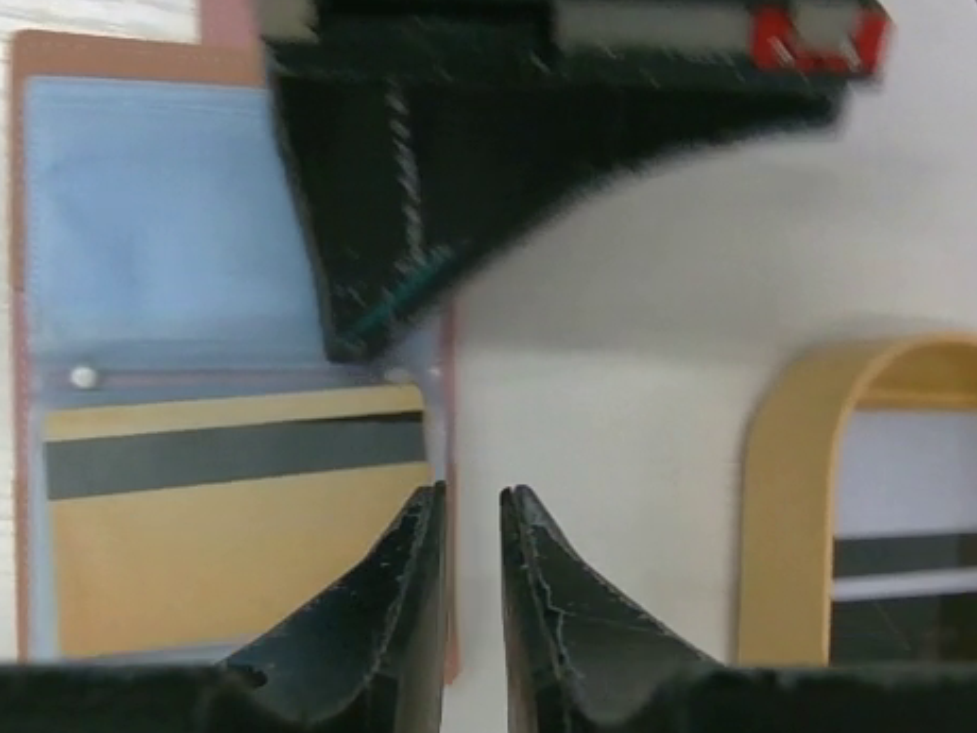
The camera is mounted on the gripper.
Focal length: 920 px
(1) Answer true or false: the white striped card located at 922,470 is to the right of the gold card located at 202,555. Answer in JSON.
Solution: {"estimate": "true"}
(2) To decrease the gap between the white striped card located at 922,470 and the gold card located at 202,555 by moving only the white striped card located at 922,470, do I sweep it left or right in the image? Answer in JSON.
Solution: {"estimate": "left"}
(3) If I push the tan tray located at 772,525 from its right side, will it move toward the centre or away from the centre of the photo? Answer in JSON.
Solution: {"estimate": "toward the centre"}
